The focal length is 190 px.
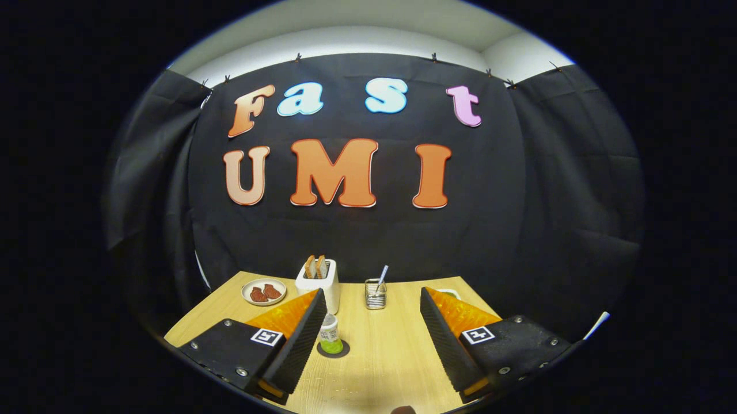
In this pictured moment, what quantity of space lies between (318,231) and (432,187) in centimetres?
49.7

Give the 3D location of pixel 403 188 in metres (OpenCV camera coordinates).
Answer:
(0.113, -0.113, 0.710)

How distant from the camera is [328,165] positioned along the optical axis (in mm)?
688

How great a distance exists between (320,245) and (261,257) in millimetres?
345

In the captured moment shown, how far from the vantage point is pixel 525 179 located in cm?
71.2

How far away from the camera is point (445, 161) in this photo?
0.70 metres

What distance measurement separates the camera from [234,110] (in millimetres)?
654

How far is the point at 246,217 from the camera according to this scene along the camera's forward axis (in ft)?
2.47

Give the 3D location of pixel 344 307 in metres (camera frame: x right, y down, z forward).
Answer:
(-0.105, 0.375, 0.585)

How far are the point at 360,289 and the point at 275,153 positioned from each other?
29.26 inches

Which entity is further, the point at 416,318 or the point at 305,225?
the point at 305,225

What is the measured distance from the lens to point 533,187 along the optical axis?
66.0 centimetres

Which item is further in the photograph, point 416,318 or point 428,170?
point 428,170

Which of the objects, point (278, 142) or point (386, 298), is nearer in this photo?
point (386, 298)

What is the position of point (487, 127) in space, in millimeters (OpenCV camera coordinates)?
(544, -476, 693)

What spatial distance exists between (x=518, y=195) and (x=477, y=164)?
0.29 m

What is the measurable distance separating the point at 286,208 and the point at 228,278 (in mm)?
702

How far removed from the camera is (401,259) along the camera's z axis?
0.76m

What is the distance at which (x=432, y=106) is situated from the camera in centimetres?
67.4

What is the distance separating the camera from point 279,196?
0.72 meters

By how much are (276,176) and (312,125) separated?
11.42 inches
